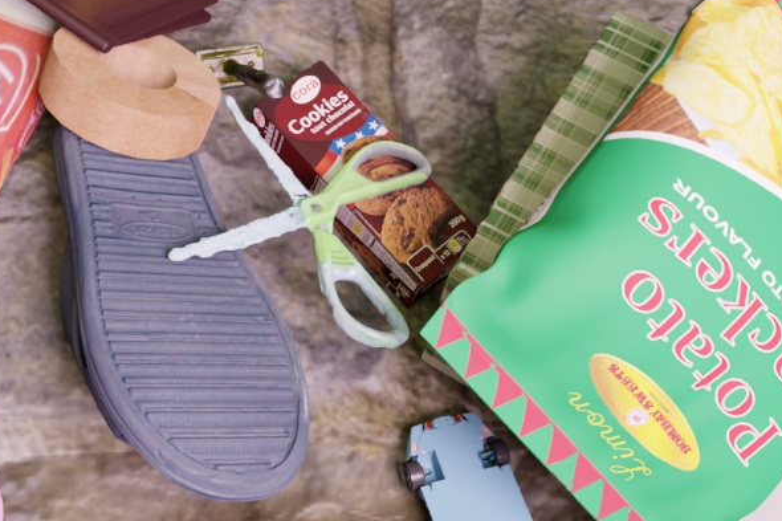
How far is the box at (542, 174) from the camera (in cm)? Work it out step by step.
Edge pixels: (631, 16), (441, 299)
Real span across the view ≈ 18.5 cm
Apparent span = √((631 − 441)² + (299 − 16)²) = 341 px
Focal length ≈ 1220 px
Distance from the camera = focal length × real span ÷ apparent span = 1220 × 18.5 ÷ 341 = 66.2 cm
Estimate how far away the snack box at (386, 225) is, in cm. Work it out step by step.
Edge pixels: (250, 81), (436, 285)
Real span across the view ≈ 15.7 cm
Apparent span = √((436 − 250)² + (285 − 81)²) = 276 px
Distance from the camera = focal length × real span ÷ apparent span = 1220 × 15.7 ÷ 276 = 69.4 cm
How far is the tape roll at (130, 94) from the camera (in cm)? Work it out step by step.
Edge pixels: (39, 94), (222, 94)
Real span across the view ≈ 9.8 cm
Apparent span = 222 − 39 = 183 px
Distance from the camera = focal length × real span ÷ apparent span = 1220 × 9.8 ÷ 183 = 65.3 cm
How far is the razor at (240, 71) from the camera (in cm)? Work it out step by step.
Edge pixels: (202, 62), (282, 80)
Real span across the view ≈ 4.6 cm
Apparent span = √((282 − 202)² + (80 − 62)²) = 82 px
Distance from the camera = focal length × real span ÷ apparent span = 1220 × 4.6 ÷ 82 = 68.4 cm
